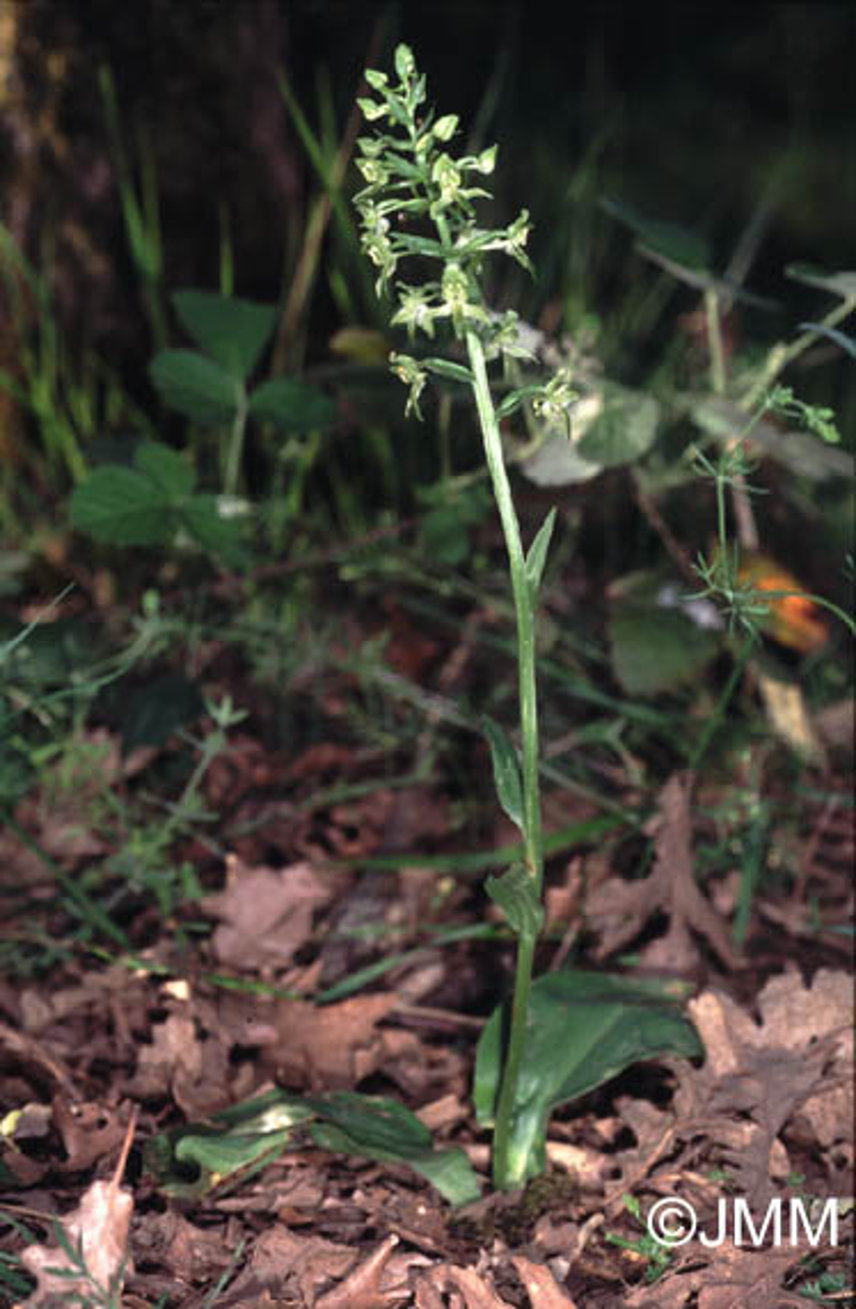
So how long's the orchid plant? Around 13.7 inches.
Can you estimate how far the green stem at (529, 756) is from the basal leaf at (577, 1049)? Around 5.5 inches.
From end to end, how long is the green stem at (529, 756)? Around 10.6 inches.
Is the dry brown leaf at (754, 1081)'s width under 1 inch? No.
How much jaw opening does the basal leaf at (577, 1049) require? Around 1.7 inches.
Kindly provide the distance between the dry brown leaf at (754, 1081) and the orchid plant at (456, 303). Around 12.4 inches.
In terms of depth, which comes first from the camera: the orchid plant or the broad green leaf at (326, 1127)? The orchid plant.
